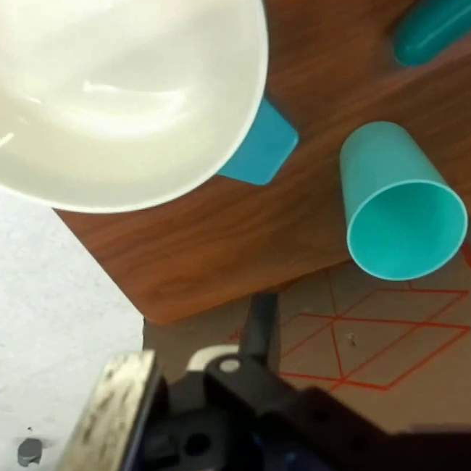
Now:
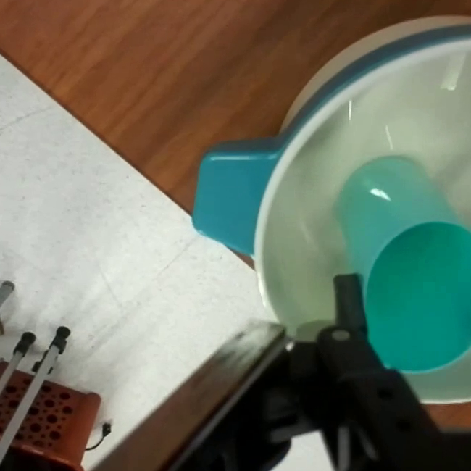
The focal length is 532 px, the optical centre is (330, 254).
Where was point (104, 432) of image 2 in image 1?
out of view
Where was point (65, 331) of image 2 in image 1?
out of view
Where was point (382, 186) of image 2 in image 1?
out of view
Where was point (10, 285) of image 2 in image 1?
out of view
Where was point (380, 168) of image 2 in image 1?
out of view
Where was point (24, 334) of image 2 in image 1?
out of view
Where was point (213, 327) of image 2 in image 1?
[7, 211]
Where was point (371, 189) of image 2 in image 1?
out of view
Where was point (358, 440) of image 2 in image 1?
on the gripper
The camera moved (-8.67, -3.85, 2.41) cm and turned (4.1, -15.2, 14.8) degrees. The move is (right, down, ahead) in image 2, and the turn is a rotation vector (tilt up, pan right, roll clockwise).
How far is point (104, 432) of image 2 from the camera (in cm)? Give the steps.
Same point in image 1: out of view, so can't triangulate
Depth ~ 145.0 cm
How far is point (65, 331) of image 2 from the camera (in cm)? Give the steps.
Same point in image 1: out of view, so can't triangulate
Depth ~ 126.1 cm
